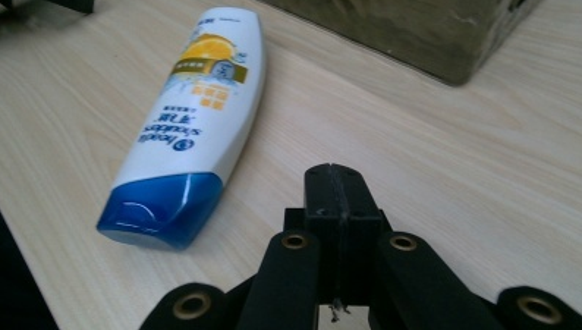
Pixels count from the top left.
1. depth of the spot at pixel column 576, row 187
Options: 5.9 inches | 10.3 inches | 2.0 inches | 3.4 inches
5.9 inches
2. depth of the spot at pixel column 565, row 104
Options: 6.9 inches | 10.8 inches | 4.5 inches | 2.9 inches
6.9 inches
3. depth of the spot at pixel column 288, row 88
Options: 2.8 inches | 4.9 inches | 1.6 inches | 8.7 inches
8.7 inches
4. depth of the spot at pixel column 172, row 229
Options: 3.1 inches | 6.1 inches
6.1 inches
